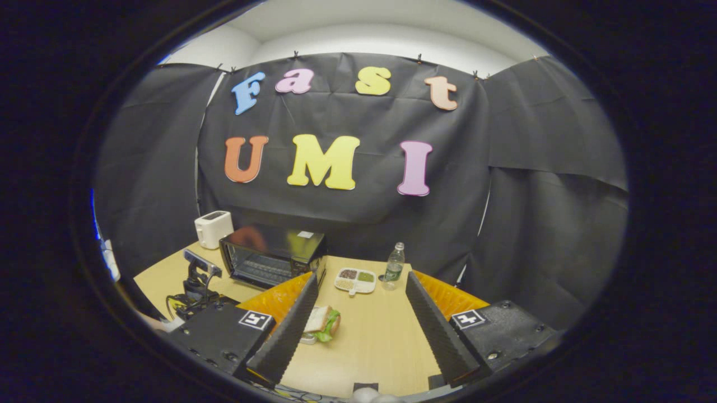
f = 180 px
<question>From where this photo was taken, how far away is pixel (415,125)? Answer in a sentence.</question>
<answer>Measured from the camera, pixel (415,125) is 0.785 meters away.</answer>
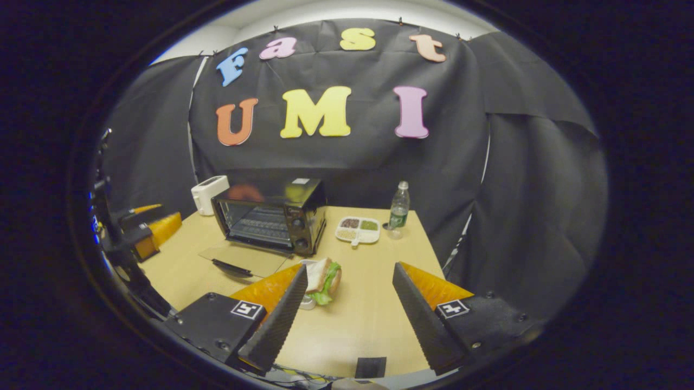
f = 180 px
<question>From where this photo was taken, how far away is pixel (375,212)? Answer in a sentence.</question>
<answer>Measured from the camera, pixel (375,212) is 0.778 meters away.</answer>
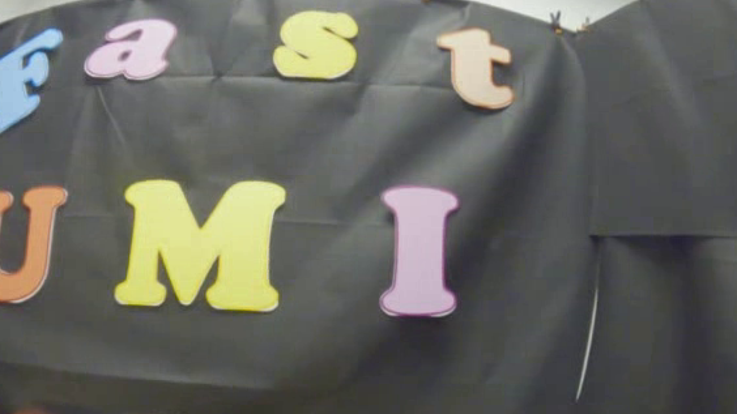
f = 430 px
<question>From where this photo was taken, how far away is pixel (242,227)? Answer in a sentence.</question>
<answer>Measured from the camera, pixel (242,227) is 0.818 meters away.</answer>
